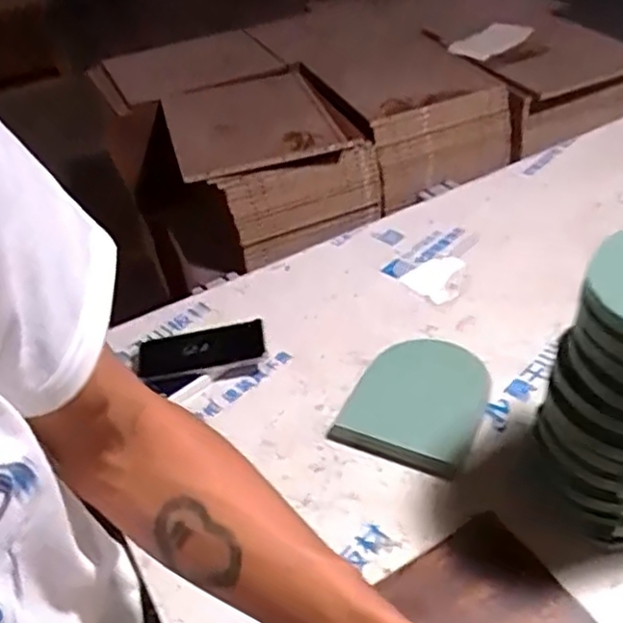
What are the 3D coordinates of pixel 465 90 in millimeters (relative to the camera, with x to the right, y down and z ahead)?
(306, -439, 1351)

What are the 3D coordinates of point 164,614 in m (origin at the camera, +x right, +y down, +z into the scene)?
(-0.136, 0.280, 0.629)

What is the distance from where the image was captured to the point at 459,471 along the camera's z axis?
0.697 m

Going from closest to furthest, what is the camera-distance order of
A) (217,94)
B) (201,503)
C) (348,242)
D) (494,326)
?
(201,503)
(494,326)
(348,242)
(217,94)

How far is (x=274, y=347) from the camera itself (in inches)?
34.97

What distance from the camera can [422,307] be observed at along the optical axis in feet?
2.989

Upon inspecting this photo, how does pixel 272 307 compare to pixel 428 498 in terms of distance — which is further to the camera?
pixel 272 307

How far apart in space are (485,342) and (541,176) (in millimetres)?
346

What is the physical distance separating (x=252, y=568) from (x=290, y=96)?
129.5cm

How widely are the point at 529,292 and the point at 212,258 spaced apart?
855 millimetres

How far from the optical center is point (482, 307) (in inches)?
35.19

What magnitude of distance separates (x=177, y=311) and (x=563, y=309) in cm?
51.8

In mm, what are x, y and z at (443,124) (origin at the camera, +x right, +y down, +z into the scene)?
(277, -392, 1431)

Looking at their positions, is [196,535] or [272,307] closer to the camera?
[196,535]

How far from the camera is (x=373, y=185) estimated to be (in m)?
1.426

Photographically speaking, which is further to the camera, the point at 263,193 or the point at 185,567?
the point at 263,193

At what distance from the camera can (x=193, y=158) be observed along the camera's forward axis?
1.502 m

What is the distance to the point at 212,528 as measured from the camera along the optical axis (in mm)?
395

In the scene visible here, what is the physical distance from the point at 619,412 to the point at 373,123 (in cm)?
93.2

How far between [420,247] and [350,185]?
0.501 m

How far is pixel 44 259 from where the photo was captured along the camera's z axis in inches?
12.71

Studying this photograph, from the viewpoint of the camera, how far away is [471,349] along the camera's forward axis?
32.88 inches

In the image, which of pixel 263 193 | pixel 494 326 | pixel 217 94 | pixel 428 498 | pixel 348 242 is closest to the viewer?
pixel 428 498
